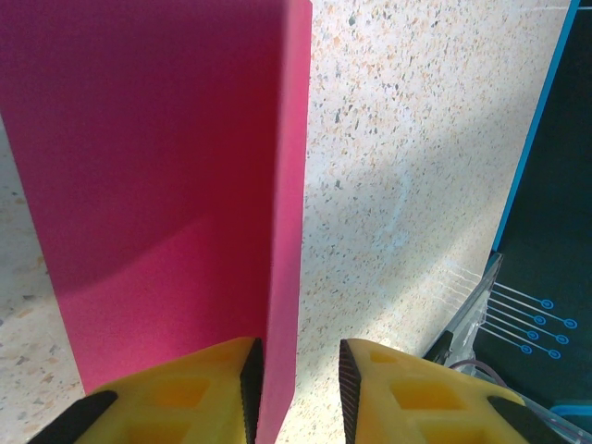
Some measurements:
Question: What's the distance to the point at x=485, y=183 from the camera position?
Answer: 0.376 meters

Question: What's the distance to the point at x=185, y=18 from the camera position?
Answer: 0.089 meters

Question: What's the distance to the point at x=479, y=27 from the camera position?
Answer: 0.229 meters

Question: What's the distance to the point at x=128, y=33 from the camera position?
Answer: 0.082 meters

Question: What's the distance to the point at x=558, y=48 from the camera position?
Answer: 0.450 meters

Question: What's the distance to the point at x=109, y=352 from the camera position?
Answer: 0.108 meters

